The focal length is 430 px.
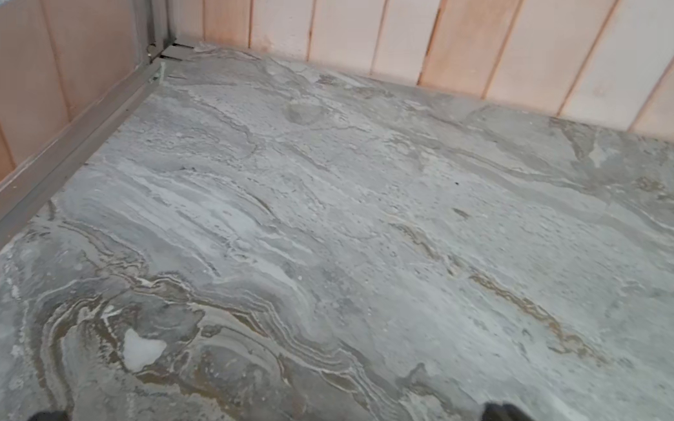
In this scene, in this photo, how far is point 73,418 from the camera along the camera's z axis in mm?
174

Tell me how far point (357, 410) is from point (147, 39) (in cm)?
38.3

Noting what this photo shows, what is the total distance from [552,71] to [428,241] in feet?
0.832

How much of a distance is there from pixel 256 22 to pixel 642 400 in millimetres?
411

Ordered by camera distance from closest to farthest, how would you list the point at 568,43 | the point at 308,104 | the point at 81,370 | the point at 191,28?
the point at 81,370 → the point at 308,104 → the point at 568,43 → the point at 191,28

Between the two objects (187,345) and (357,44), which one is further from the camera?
(357,44)

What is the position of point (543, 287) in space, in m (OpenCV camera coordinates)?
(0.115, 0.040, 0.274)

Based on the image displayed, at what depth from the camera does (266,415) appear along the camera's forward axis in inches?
7.58

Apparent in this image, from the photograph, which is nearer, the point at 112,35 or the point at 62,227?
the point at 62,227

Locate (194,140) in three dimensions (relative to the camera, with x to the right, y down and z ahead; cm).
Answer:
(-10.8, -4.9, 31.0)

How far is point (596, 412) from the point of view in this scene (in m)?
0.226

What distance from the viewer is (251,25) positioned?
0.445 metres

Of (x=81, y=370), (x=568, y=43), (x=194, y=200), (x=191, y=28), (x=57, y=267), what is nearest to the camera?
(x=81, y=370)

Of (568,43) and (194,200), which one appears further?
(568,43)

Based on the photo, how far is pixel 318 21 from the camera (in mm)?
434

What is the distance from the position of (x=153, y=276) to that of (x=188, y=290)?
0.021 meters

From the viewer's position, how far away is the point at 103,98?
1.223 ft

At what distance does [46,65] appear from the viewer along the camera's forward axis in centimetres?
31.0

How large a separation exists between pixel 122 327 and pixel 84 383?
0.028 m

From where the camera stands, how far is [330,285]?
0.804 feet

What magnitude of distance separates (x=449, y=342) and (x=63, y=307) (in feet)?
0.640

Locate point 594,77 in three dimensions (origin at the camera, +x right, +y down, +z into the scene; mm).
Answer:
(232, -118, 433)

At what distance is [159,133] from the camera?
308 millimetres
